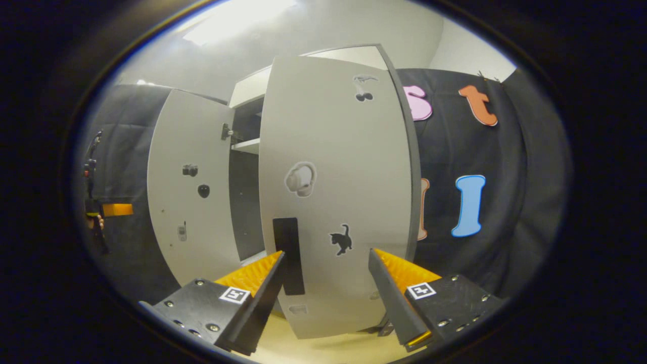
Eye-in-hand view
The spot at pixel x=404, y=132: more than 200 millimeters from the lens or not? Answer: Yes
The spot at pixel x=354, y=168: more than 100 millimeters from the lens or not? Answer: Yes
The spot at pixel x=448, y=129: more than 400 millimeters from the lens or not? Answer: Yes
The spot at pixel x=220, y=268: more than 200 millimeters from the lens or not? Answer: Yes
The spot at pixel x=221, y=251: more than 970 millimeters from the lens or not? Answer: No
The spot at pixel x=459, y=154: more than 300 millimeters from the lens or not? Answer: Yes
